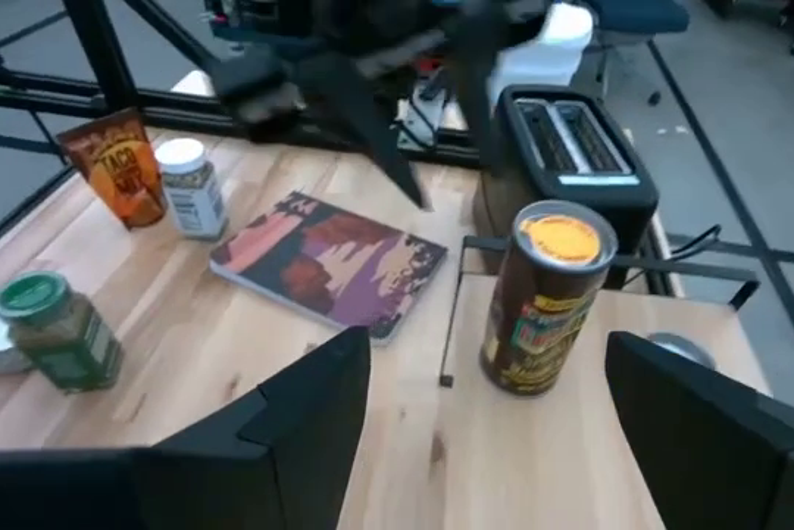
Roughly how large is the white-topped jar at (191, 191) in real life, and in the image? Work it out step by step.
Actual span ≈ 10.9 cm
Edge pixels: (177, 138), (205, 238)
Span in pixels = √((205 − 177)² + (238 − 138)²) = 104 px
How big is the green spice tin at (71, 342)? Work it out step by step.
Actual span ≈ 11.2 cm
Edge pixels: (10, 281), (112, 383)
Span in pixels = √((112 − 10)² + (383 − 281)²) = 144 px
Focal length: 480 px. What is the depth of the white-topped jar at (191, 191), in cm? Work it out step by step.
Distance from the camera = focal length × actual span / span in pixels = 480 × 10.9 / 104 = 50.3 cm
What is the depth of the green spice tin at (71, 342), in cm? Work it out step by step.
Distance from the camera = focal length × actual span / span in pixels = 480 × 11.2 / 144 = 37.3 cm
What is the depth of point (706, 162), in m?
2.22
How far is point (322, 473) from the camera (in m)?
0.08
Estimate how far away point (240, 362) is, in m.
0.44
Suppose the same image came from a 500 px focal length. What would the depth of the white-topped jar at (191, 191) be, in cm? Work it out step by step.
Distance from the camera = focal length × actual span / span in pixels = 500 × 10.9 / 104 = 52.4 cm
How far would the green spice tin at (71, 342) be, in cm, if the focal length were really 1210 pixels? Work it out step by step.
Distance from the camera = focal length × actual span / span in pixels = 1210 × 11.2 / 144 = 94.1 cm
